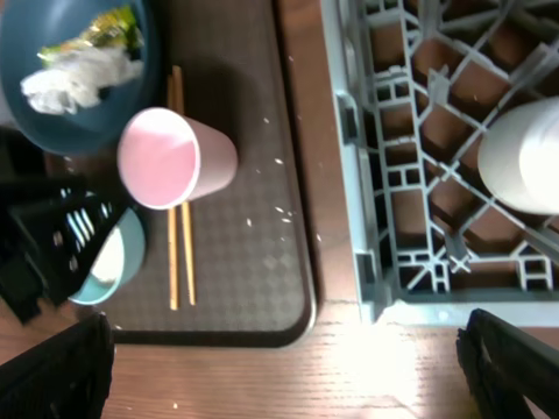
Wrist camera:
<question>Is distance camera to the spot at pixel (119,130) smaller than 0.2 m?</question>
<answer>No.</answer>
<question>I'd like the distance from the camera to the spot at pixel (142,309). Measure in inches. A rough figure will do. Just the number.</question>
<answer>17</answer>
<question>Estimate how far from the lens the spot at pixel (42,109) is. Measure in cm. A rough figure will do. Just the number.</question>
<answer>40</answer>
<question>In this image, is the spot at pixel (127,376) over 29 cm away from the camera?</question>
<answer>Yes.</answer>
